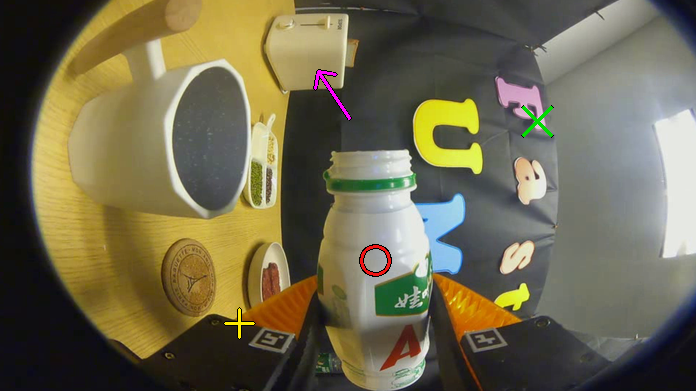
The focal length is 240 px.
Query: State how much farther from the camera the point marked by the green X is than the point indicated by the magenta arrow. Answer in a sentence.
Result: How much farther the point marked by the green X is than the point indicated by the magenta arrow from the camera: 48.8 centimetres.
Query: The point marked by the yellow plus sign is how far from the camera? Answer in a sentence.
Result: Looking through the camera, the point marked by the yellow plus sign is about 7.5 centimetres away.
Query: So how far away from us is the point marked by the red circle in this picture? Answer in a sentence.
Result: From the viewpoint of this photo, the point marked by the red circle is 9.3 centimetres away.
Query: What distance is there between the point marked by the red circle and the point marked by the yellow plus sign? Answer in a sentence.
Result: The 3D distance between the point marked by the red circle and the point marked by the yellow plus sign comes to 6.5 centimetres.
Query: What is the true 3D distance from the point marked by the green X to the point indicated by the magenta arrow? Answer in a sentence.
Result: Going straight from the point marked by the green X to the point indicated by the magenta arrow covers 124.6 centimetres.
